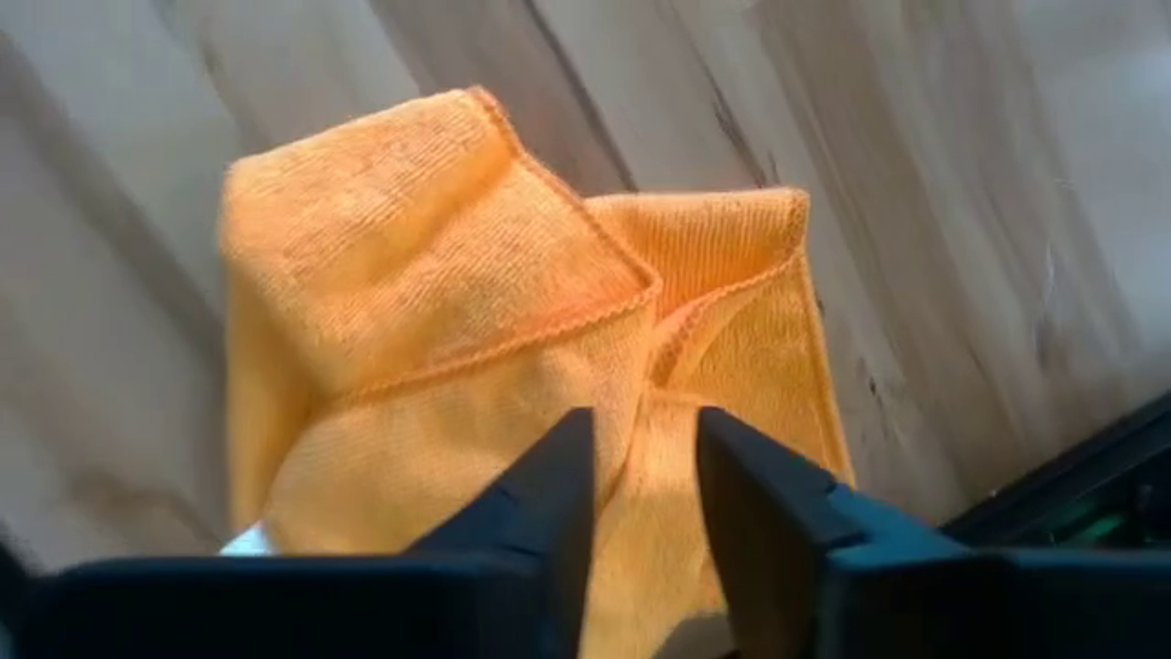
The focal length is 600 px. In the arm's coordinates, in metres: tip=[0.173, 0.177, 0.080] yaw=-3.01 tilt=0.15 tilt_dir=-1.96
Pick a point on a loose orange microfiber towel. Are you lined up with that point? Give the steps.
Loose orange microfiber towel: pixel (515, 368)
Going straight down, the gripper lands at: (619, 348)
Offset right in the image ~ -0.029 m
Offset up in the image ~ -0.004 m
Image right, in the arm's axes = (cos(yaw), sin(yaw)) = (cos(-3.01), sin(-3.01)) = (-0.991, -0.131)
Image up, in the arm's axes = (-sin(yaw), cos(yaw)) = (0.131, -0.991)
Move = offset right * image right + offset up * image up = -0.029 * (-0.991, -0.131) + (-0.004) * (0.131, -0.991) = (0.028, 0.008) m
Goal = tip + move = (0.173, 0.177) + (0.028, 0.008) = (0.201, 0.185) m
Length of the move = sqrt(0.028**2 + 0.008**2) = 0.029 m
Lined up (within 0.02 m)? 0.029 >= 0.02, so no
